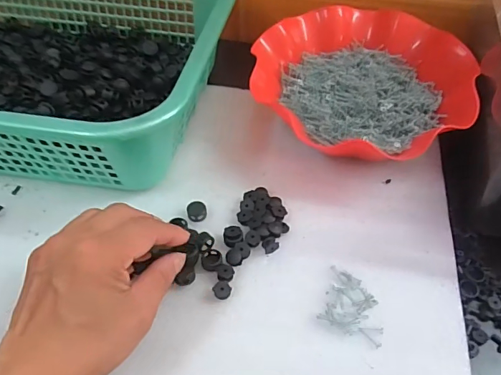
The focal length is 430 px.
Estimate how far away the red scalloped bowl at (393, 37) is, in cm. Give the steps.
Endpoints: (250, 76), (480, 100)
Physical span ≈ 24.6 cm
Span in the image = √((480 - 250)² + (100 - 76)²) = 231 px
Distance from the camera = focal length · physical span / span in the image = 430 · 24.6 / 231 = 45.8 cm
